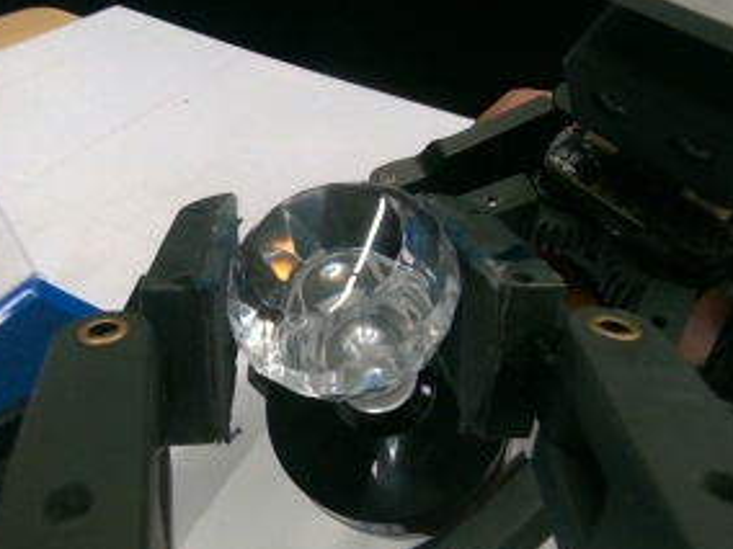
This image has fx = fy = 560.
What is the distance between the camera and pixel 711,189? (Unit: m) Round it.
0.13 metres
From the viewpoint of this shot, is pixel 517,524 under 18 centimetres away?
yes
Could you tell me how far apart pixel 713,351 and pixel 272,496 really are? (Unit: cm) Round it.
15 centimetres
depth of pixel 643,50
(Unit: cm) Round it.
13 centimetres
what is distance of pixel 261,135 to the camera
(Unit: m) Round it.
0.41 metres
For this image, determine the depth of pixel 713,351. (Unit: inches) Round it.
5 inches
